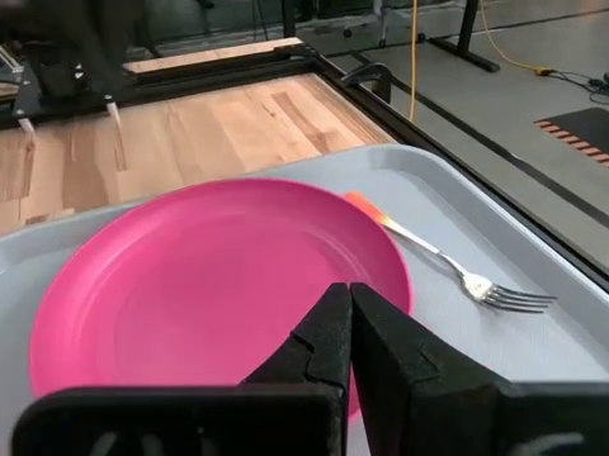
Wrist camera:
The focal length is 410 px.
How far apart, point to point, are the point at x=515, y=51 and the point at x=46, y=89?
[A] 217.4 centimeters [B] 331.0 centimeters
B
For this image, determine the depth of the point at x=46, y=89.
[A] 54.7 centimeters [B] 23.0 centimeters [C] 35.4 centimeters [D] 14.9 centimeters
A
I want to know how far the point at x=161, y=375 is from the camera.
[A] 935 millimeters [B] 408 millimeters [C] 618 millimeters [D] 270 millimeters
D
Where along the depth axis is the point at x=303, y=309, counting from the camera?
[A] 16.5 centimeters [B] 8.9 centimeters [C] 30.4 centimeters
C
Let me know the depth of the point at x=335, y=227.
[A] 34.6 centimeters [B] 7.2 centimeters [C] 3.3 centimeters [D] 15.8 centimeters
A
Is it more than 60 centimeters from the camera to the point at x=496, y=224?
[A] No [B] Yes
A
